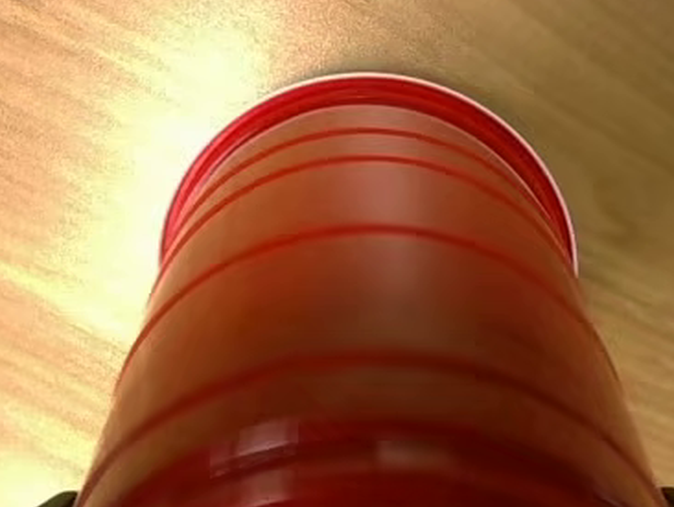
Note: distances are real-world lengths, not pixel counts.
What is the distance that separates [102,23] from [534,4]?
0.10 metres

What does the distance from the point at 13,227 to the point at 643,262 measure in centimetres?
15.5

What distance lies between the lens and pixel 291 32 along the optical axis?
0.16m

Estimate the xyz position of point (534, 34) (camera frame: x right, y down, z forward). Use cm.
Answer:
(4.3, -4.7, 15.6)

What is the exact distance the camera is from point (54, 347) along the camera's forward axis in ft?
0.63

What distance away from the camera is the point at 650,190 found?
0.537 ft

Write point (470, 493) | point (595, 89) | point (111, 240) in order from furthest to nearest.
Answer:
1. point (111, 240)
2. point (595, 89)
3. point (470, 493)

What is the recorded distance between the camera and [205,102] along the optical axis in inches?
6.61

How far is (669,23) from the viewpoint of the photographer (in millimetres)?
152

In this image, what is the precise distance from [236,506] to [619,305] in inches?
5.37

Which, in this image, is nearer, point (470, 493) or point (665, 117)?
point (470, 493)

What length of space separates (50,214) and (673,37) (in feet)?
0.49

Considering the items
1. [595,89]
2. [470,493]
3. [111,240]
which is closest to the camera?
[470,493]

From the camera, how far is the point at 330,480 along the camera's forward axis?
0.200 ft

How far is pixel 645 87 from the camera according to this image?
0.16m

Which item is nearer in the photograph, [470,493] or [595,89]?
[470,493]

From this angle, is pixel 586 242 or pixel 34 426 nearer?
pixel 586 242

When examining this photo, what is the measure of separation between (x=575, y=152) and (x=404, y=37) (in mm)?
46

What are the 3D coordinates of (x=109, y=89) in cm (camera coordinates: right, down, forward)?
(-5.2, -3.8, 16.9)

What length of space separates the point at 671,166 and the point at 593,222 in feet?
0.07

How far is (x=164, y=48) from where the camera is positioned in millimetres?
165

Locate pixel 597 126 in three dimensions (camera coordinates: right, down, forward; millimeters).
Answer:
(58, -28, 161)

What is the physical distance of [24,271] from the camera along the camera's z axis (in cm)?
18.6
